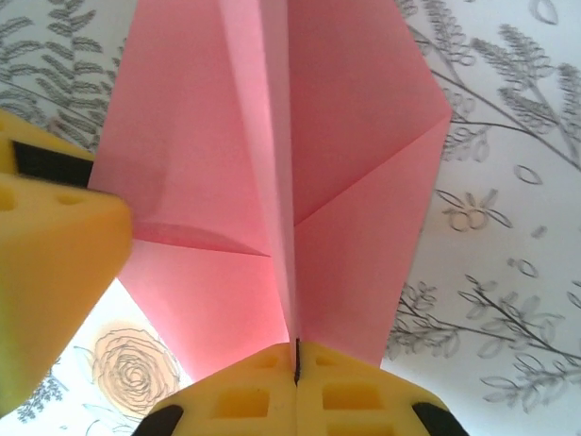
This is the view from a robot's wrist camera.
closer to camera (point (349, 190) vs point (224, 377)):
Point (224, 377)
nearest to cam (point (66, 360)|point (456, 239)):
Point (456, 239)
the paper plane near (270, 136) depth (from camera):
9.0 cm
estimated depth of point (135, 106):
9.1 cm
